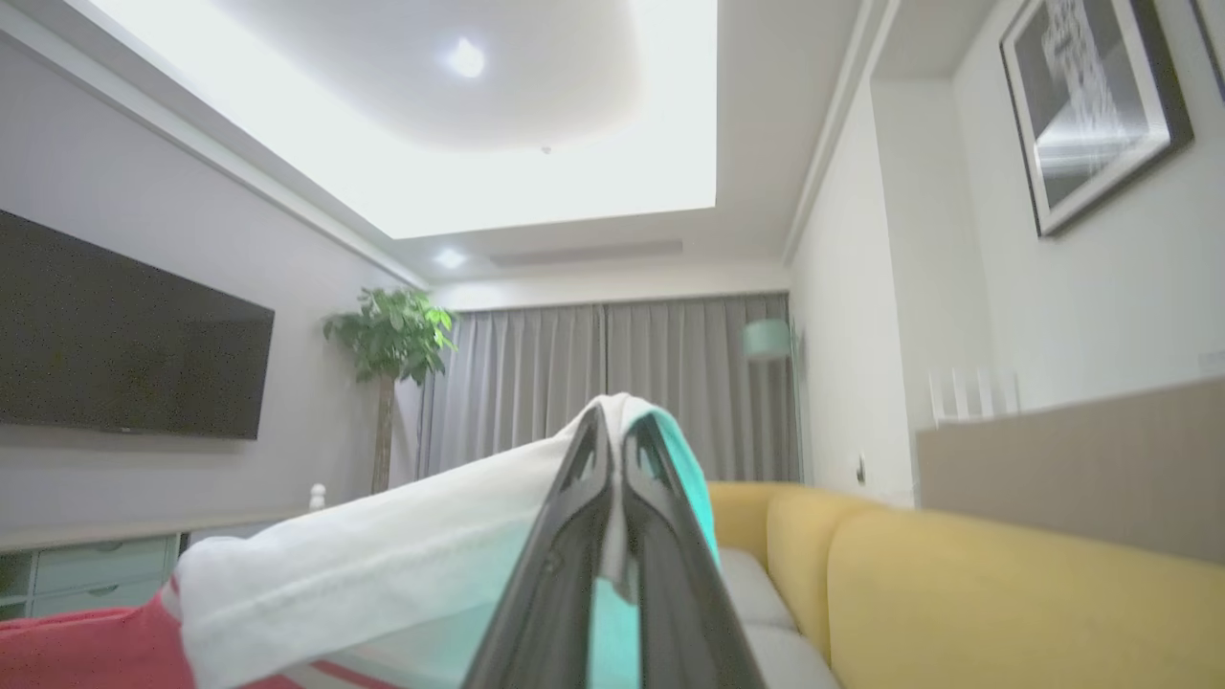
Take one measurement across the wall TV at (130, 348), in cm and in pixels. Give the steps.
Physical size ≈ 69.6 cm
Endpoints: (124, 430), (137, 261)
Apparent size = √((137 - 124)² + (430 - 261)²) = 169 px
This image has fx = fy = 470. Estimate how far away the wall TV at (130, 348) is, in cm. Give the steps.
Distance from the camera = focal length · physical size / apparent size = 470 · 69.6 / 169 = 193.6 cm
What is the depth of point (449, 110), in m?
2.211
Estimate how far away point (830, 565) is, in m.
1.208
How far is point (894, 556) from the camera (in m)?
0.825
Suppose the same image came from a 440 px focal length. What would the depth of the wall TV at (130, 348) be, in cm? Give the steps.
Distance from the camera = focal length · physical size / apparent size = 440 · 69.6 / 169 = 181.2 cm
